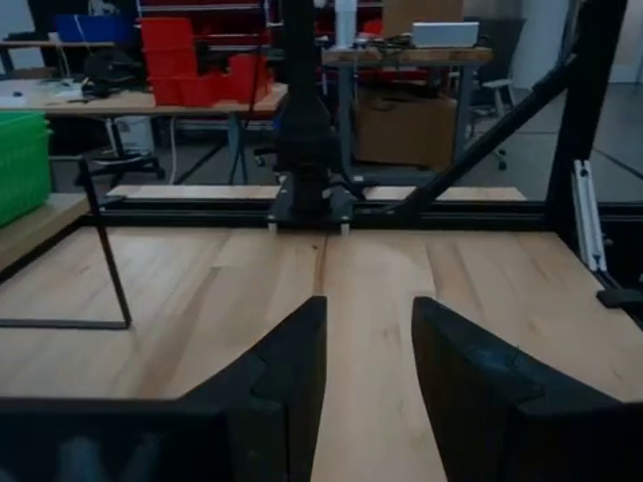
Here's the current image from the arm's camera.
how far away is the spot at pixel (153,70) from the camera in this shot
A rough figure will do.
Maybe 2089 millimetres.
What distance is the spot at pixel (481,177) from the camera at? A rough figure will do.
The camera is 3224 millimetres from the spot at pixel (481,177).
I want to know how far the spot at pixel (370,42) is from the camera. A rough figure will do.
The depth is 2155 millimetres.
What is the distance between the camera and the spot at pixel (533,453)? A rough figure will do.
The spot at pixel (533,453) sits about 55 millimetres away.
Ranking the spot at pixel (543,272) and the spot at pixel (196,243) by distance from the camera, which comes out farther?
The spot at pixel (196,243) sits farther back.
